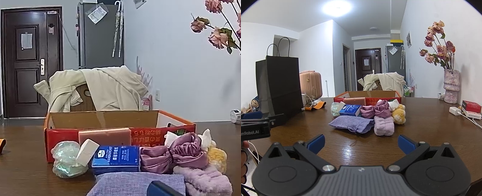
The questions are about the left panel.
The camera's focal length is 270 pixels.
Operator: How much more remote from the camera is the spot at x=15, y=86 than the spot at x=129, y=85?
Robot: 3.31 m.
Operator: Is the spot at x=91, y=19 nearer the camera than the spot at x=36, y=3, or is it the reverse?
Robot: The spot at x=91, y=19.
Operator: Please tell me whether the spot at x=145, y=55 or the spot at x=14, y=39 is farther from the camera.
Robot: The spot at x=14, y=39.
